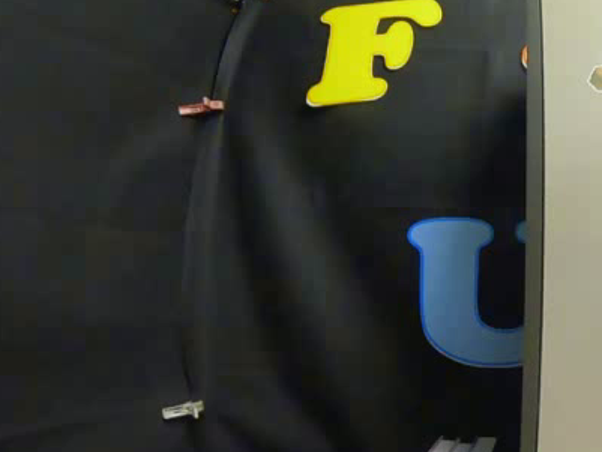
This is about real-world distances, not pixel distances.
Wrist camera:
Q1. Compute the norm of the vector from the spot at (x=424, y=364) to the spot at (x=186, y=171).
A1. 70.7 centimetres

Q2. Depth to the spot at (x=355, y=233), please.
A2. 97.3 centimetres

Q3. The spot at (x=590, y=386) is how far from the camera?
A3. 37.2 centimetres

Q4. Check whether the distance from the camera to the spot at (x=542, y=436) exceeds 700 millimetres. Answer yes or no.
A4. no

